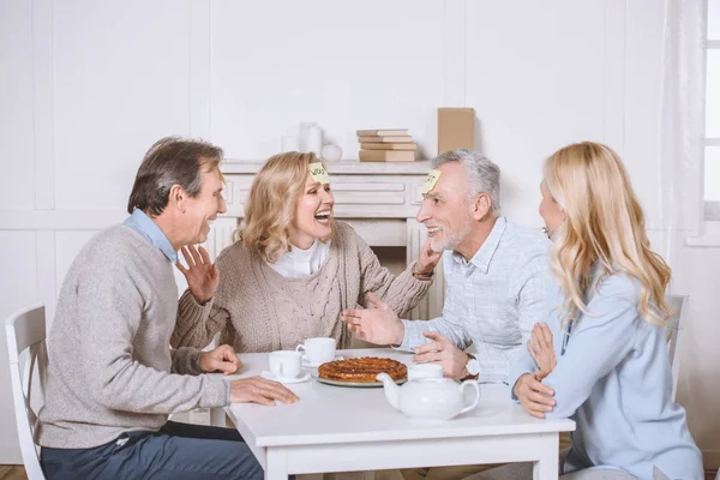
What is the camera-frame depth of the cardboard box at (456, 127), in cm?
403.5
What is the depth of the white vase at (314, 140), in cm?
403.9
